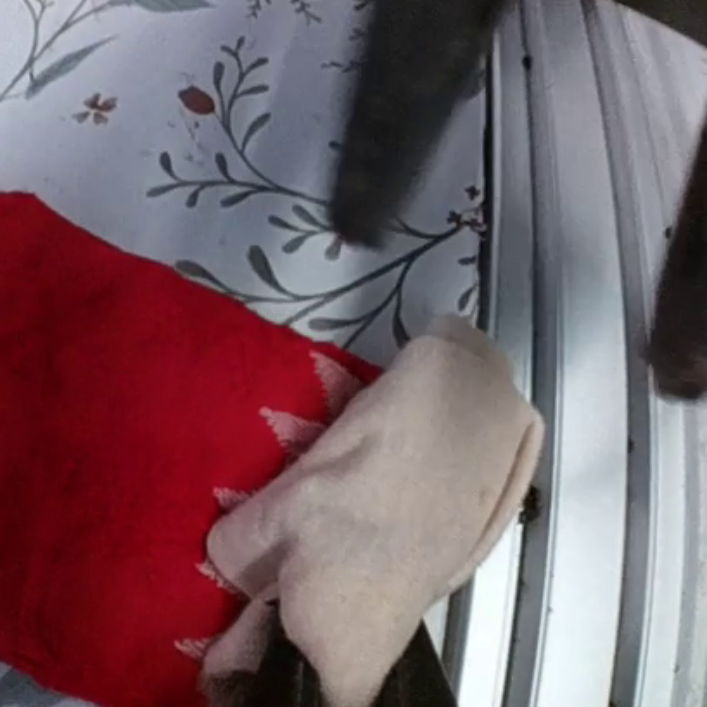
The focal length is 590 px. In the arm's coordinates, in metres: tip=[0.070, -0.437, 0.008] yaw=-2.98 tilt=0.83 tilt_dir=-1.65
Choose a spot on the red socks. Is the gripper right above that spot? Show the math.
Red socks: pixel (9, 464)
Where the gripper would land: (350, 632)
Offset right in the image ≈ -0.061 m
Offset up in the image ≈ 0.025 m
Image right, in the arm's axes = (cos(yaw), sin(yaw)) = (cos(-2.98), sin(-2.98)) = (-0.987, -0.161)
Image up, in the arm's axes = (-sin(yaw), cos(yaw)) = (0.161, -0.987)
Move = offset right · image right + offset up · image up = -0.061 · (-0.987, -0.161) + 0.025 · (0.161, -0.987) = (0.064, -0.015) m
New position = tip + move = (0.070, -0.437) + (0.064, -0.015) = (0.134, -0.452) m
Distance to move = √(0.064² + (-0.015)²) = 0.066 m
Lined up (within 0.02 m)? 0.066 ≥ 0.02, so no
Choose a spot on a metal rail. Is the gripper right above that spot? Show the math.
Metal rail: pixel (581, 446)
Where the gripper would land: (350, 632)
Offset right in the image ≈ 0.058 m
Offset up in the image ≈ 0.035 m
Image right, in the arm's axes = (cos(yaw), sin(yaw)) = (cos(-2.98), sin(-2.98)) = (-0.987, -0.161)
Image up, in the arm's axes = (-sin(yaw), cos(yaw)) = (0.161, -0.987)
Move = offset right · image right + offset up · image up = 0.058 · (-0.987, -0.161) + 0.035 · (0.161, -0.987) = (-0.052, -0.044) m
New position = tip + move = (0.070, -0.437) + (-0.052, -0.044) = (0.018, -0.481) m
Distance to move = √((-0.052)² + (-0.044)²) = 0.068 m
Lined up (within 0.02 m)? 0.068 ≥ 0.02, so no
